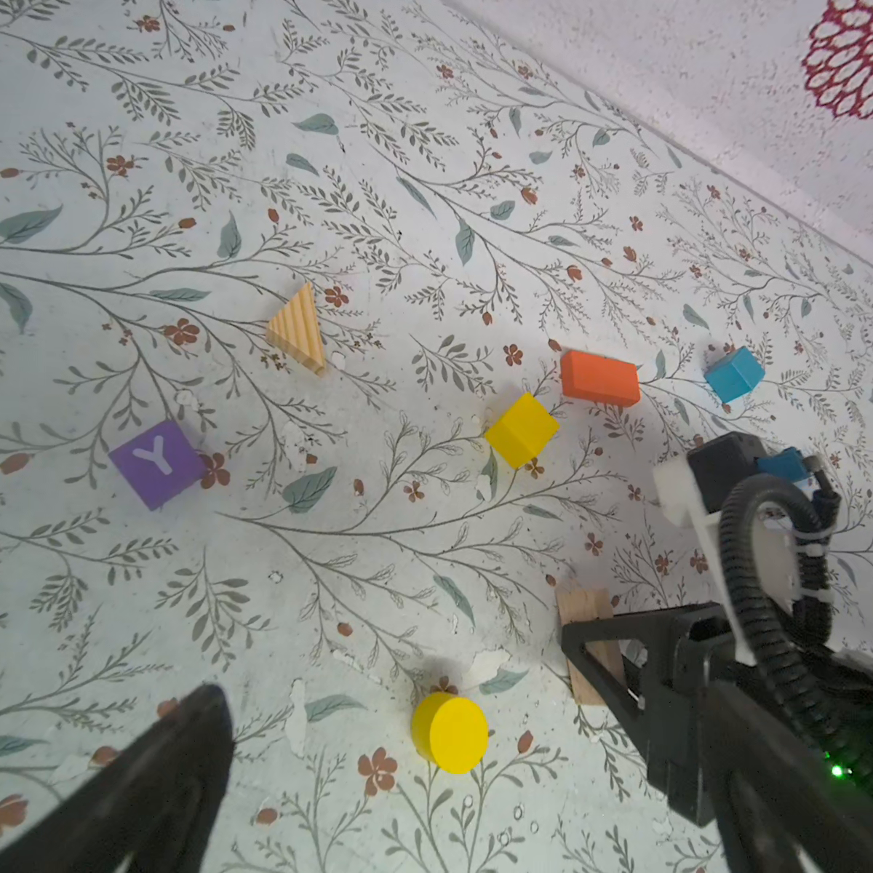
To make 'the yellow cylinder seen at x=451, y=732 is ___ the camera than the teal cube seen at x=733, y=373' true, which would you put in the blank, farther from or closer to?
Closer to
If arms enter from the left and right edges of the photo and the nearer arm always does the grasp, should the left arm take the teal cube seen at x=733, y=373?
No
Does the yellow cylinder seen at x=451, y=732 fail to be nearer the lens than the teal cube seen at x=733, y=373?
No
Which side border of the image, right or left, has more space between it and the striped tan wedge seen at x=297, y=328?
Right
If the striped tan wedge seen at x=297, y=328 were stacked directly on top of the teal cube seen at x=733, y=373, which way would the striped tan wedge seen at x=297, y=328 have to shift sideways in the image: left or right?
Right
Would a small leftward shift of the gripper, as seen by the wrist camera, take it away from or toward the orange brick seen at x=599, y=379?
Away from
